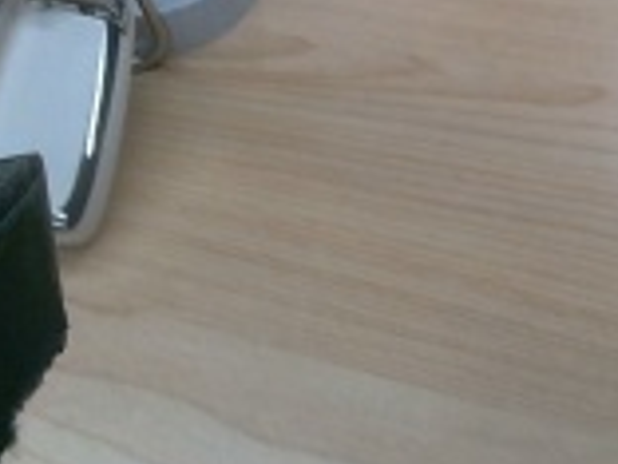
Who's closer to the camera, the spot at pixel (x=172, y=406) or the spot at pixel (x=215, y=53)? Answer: The spot at pixel (x=172, y=406)
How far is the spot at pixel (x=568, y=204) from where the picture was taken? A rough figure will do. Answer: About 8 inches
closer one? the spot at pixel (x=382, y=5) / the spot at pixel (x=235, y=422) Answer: The spot at pixel (x=235, y=422)
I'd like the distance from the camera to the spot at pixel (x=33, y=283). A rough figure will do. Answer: About 3 inches
